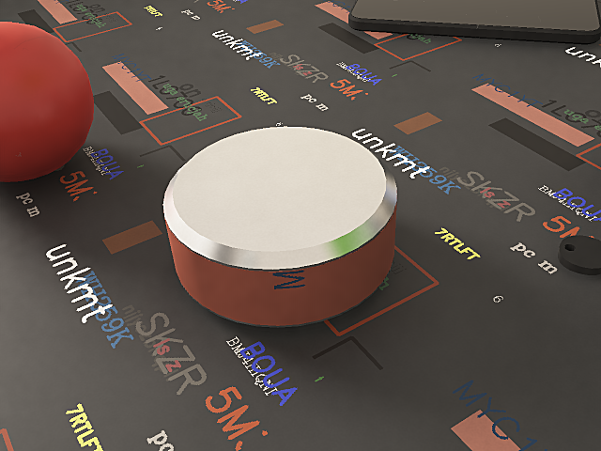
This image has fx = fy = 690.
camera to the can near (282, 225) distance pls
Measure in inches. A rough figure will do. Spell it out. Nine inches
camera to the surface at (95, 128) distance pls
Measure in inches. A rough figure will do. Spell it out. Fourteen inches
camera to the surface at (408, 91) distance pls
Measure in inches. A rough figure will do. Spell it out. Fifteen inches
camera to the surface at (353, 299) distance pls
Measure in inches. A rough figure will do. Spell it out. Nine inches
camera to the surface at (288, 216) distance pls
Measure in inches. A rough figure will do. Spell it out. Nine inches
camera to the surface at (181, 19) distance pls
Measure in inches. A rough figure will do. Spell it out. Eighteen inches
